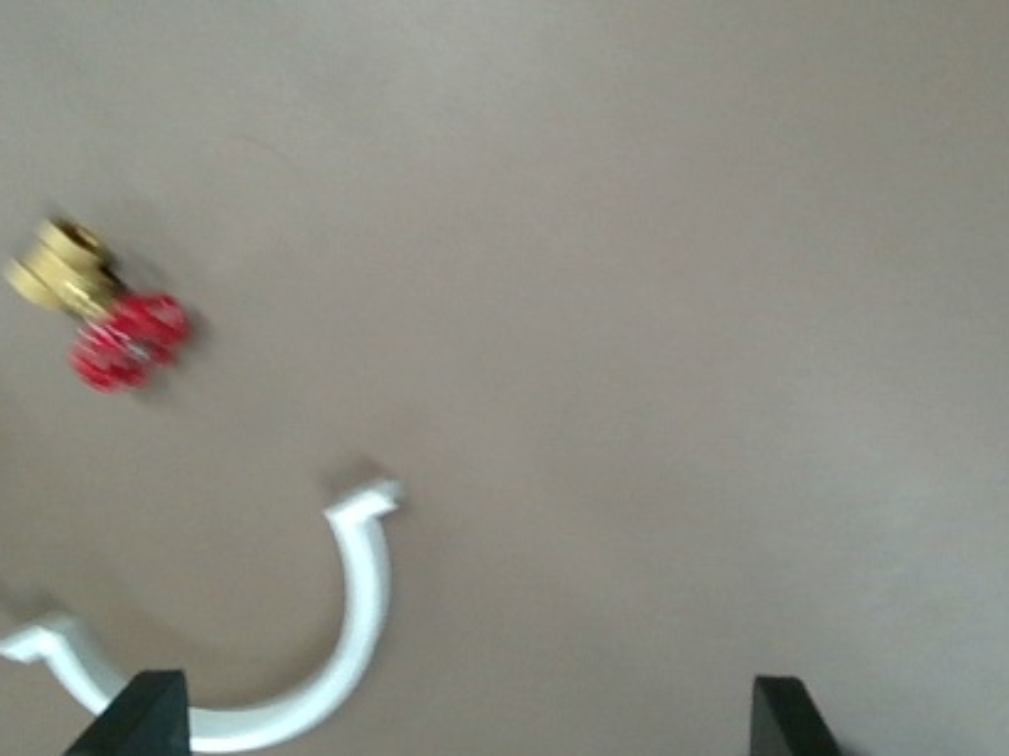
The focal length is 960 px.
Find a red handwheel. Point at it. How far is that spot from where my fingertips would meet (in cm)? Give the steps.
Where the fingertips would meet: at (469, 726), depth ≈ 16.4 cm
Red handwheel: at (141, 336), depth ≈ 40.1 cm
Ahead = object depth − fingertip depth = 40.1 − 16.4 = 23.7 cm
Right of the fingertips ≈ -15.3 cm
Down from the fingertips ≈ -7.4 cm
Total distance = √(ahead² + right² + down²) = √(23.7² + (-15.3)² + (-7.4)²) = 29.2 cm
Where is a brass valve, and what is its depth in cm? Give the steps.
Location: (65, 274)
Opposite edges: (32, 244), (111, 307)
Apparent span = √((111 − 32)² + (307 − 244)²) = 101 px
Real span ≈ 4.4 cm
Distance from the camera = focal length × real span ÷ apparent span = 960 × 4.4 ÷ 101 = 41.8 cm
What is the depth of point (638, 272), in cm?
42.7
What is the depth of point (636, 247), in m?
0.42
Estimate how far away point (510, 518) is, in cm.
44.9
